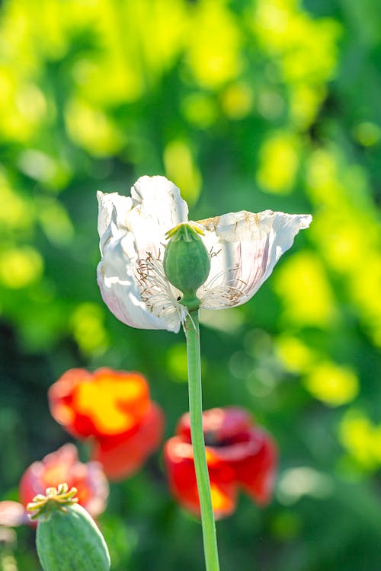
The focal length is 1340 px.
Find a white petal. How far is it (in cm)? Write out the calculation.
Pixel: (139, 251)
Edges: (139, 178), (139, 327)
Apparent size = 327 - 178 = 149 px
True size ≈ 6.1 cm
Depth = focal length × true size / apparent size = 1340 × 6.1 / 149 = 54.9 cm
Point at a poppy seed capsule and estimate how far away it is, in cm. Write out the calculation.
Pixel: (187, 262)
Edges: (183, 223), (190, 309)
Apparent size = √((190 - 183)² + (309 - 223)²) = 86 px
True size ≈ 3.3 cm
Depth = focal length × true size / apparent size = 1340 × 3.3 / 86 = 51.4 cm
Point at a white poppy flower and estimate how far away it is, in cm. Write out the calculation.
Pixel: (148, 241)
Edges: (100, 259), (291, 244)
Apparent size = √((291 - 100)² + (259 - 244)²) = 192 px
True size ≈ 7.8 cm
Depth = focal length × true size / apparent size = 1340 × 7.8 / 192 = 54.4 cm
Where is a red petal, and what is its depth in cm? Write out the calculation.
Pixel: (188, 479)
Edges: (164, 448), (233, 510)
Apparent size = √((233 - 164)² + (510 - 448)²) = 93 px
True size ≈ 6.9 cm
Depth = focal length × true size / apparent size = 1340 × 6.9 / 93 = 99.4 cm
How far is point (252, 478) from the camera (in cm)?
104.7
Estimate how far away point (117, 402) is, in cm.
111.0
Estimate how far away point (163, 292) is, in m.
0.55
